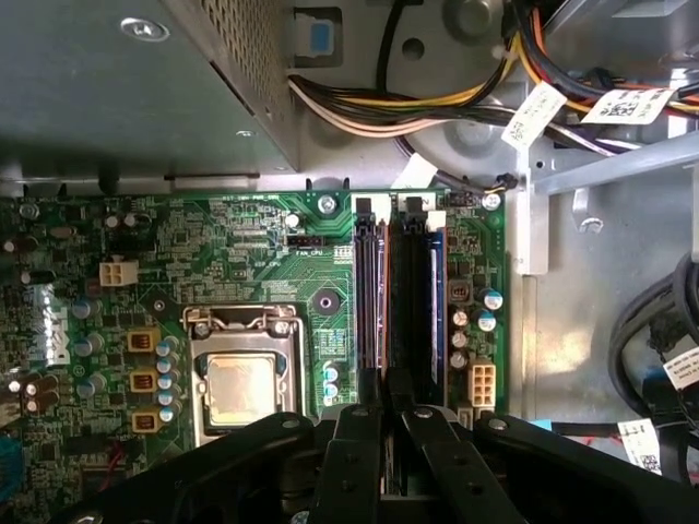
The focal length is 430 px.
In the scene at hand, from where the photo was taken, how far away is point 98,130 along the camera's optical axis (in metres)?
0.116

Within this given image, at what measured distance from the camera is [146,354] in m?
0.192

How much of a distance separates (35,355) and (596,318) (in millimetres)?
266

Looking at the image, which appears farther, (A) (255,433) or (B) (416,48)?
(B) (416,48)

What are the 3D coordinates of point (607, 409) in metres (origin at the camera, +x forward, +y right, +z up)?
(0.213, 0.129, -0.072)

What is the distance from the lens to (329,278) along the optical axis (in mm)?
192

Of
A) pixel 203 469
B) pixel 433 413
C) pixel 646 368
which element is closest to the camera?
pixel 203 469

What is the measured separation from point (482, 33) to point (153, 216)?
0.560 feet

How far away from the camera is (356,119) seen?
182 millimetres

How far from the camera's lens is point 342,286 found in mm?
192

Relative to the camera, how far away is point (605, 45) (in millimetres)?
155

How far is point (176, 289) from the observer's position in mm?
192

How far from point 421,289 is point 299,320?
5.5 centimetres

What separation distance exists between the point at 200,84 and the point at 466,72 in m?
0.150

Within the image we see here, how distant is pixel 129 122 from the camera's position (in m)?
0.109

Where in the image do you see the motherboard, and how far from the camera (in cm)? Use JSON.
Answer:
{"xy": [250, 240], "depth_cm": 19.1}

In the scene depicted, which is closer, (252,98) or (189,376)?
(252,98)

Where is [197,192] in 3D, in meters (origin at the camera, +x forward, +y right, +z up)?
(0.191, -0.068, 0.033)

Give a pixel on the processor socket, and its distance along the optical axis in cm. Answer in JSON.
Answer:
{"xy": [240, 388], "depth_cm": 19.1}
